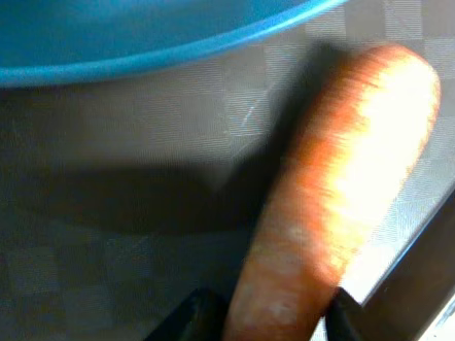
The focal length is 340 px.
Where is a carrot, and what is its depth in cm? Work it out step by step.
Pixel: (358, 145)
Edge pixels: (275, 186), (365, 239)
Span in pixels = √((365 − 275)² + (239 − 186)²) = 104 px
True span ≈ 2.6 cm
Depth = focal length × true span ÷ span in pixels = 340 × 2.6 ÷ 104 = 8.5 cm
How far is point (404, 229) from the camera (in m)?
0.11
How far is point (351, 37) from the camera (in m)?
0.10
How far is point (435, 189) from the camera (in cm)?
10.8
